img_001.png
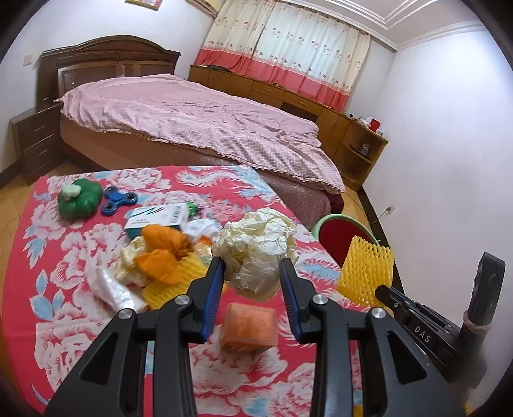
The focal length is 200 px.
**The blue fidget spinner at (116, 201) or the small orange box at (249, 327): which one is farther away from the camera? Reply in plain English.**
The more distant is the blue fidget spinner.

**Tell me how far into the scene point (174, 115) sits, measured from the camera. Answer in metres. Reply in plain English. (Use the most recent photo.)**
It's about 0.874 m away.

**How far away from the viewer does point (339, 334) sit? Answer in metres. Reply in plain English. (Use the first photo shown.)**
Maybe 0.055 m.

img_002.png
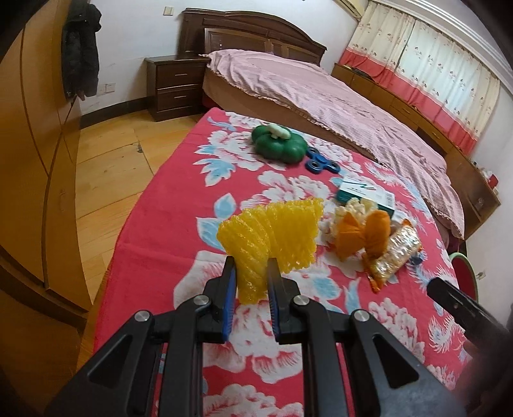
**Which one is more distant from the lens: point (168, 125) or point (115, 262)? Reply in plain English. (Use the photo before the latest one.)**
Point (168, 125) is further away.

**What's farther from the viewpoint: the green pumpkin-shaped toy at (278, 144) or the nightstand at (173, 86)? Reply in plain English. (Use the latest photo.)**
the nightstand

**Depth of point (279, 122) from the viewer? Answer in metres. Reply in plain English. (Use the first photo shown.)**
1.428 m.

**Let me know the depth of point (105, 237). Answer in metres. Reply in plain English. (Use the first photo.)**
It's roughly 0.224 m from the lens.

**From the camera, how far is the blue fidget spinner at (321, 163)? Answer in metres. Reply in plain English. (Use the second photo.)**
Roughly 0.305 m from the viewpoint.

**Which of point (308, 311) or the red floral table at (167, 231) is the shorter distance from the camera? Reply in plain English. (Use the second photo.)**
Point (308, 311) is closest.

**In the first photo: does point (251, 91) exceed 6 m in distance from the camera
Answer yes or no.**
no

